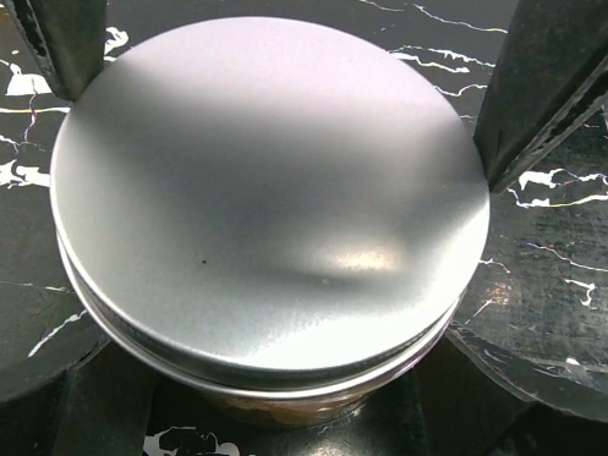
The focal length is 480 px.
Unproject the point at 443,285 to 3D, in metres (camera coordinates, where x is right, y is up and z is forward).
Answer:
(0.024, -0.010, 0.084)

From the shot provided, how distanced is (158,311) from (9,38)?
0.671 feet

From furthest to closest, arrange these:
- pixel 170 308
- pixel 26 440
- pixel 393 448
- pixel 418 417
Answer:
pixel 393 448
pixel 418 417
pixel 170 308
pixel 26 440

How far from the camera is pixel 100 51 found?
100 millimetres

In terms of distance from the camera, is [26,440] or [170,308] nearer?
[26,440]

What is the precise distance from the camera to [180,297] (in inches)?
3.00

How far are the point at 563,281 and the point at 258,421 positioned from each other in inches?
4.73

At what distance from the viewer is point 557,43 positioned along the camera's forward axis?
0.263 ft

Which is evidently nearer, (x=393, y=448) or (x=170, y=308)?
(x=170, y=308)

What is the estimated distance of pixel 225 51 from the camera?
10.2 cm

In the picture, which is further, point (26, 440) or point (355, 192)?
point (355, 192)

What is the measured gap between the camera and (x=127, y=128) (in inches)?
3.54

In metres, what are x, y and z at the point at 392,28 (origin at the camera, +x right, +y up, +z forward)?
(0.044, 0.099, 0.243)

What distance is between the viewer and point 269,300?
78 mm

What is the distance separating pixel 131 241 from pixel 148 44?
0.047 m

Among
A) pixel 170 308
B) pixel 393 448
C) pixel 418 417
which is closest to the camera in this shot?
pixel 170 308

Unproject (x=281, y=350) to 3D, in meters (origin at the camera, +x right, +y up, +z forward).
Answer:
(-0.004, -0.019, 0.075)

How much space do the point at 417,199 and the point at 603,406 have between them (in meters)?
0.045

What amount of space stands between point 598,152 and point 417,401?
0.166 metres

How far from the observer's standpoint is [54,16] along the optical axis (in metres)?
0.079

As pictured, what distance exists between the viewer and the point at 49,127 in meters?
0.191

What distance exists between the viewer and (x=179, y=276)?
0.254ft
